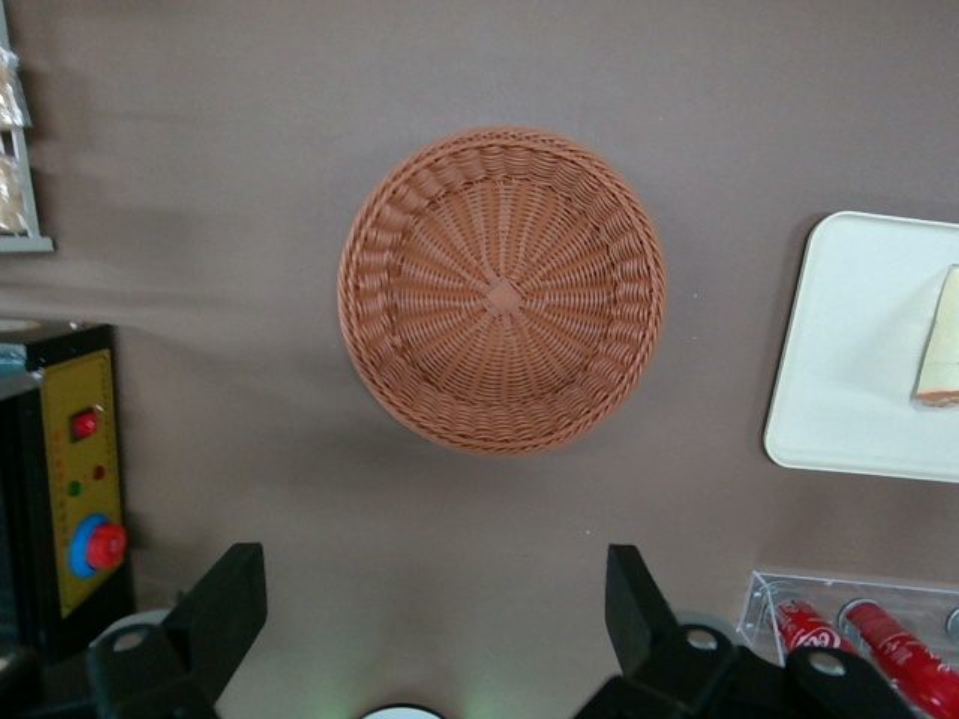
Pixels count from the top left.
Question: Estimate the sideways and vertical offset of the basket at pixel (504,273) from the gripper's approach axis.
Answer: It's 3.5 centimetres to the right and 7.5 centimetres up in the gripper's frame.

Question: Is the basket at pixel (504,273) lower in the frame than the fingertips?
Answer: No.

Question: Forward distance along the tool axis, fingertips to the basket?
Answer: 42.2 centimetres from the fingertips.

